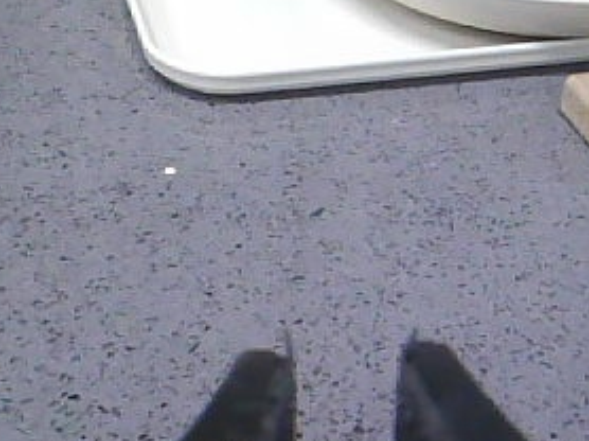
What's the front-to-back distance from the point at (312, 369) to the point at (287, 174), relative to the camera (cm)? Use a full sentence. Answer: The distance from the camera to the point at (287, 174) exceeds that to the point at (312, 369) by 7.5 cm.
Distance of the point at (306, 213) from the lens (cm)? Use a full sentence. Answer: The point at (306, 213) has a depth from the camera of 34.2 cm.
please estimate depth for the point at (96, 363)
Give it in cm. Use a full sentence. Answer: The range from the camera to the point at (96, 363) is 28.4 cm.
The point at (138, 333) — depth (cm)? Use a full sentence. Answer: From the look of it, the point at (138, 333) is 29.3 cm from the camera.
